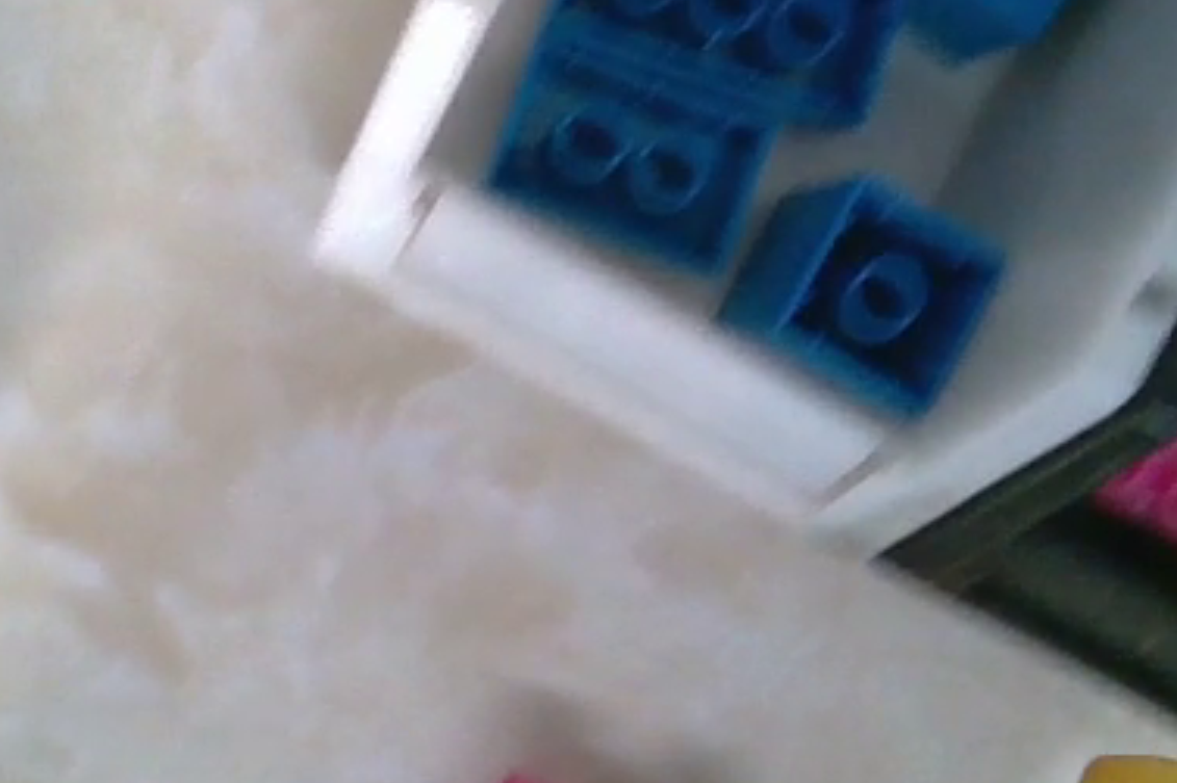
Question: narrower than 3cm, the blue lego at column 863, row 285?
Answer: No

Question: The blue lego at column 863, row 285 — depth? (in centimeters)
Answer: 22.0cm

